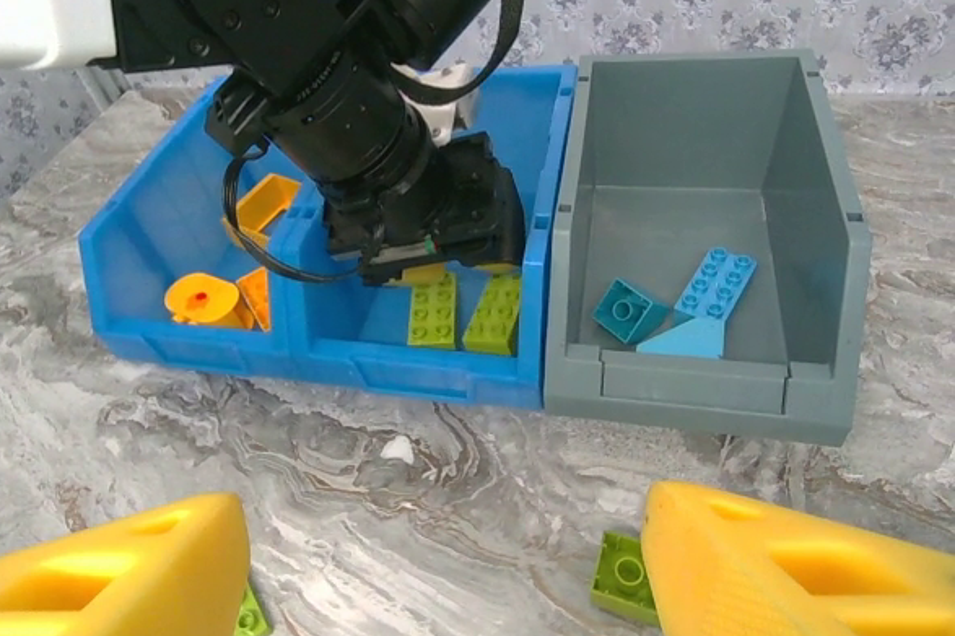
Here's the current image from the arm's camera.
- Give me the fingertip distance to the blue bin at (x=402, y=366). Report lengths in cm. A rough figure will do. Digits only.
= 28
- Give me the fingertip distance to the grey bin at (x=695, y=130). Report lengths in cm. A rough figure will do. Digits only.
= 45
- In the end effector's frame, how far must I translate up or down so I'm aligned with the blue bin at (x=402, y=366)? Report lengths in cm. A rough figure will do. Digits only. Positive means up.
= -13
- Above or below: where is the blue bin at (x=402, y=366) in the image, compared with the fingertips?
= above
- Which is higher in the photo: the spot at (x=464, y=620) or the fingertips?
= the fingertips
